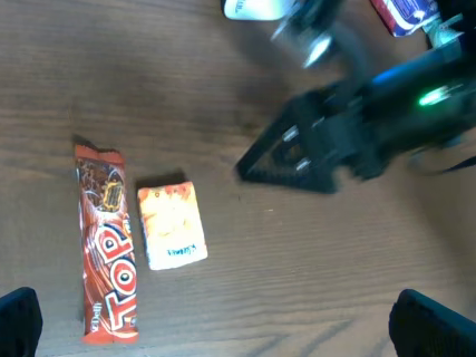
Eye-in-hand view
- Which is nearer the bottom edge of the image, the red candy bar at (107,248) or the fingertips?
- The fingertips.
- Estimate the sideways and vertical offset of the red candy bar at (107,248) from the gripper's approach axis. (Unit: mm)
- Left by 94 mm and down by 122 mm.
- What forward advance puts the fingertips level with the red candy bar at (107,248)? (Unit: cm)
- 19.2 cm.
